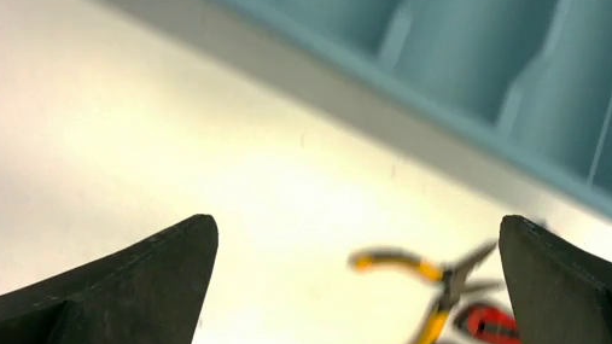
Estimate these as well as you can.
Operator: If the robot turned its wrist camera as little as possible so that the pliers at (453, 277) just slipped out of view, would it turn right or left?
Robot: left
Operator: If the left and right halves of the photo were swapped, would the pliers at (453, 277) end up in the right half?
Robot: no
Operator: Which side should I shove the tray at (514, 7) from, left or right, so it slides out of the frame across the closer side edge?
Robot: left
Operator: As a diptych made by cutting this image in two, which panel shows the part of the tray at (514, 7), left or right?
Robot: right
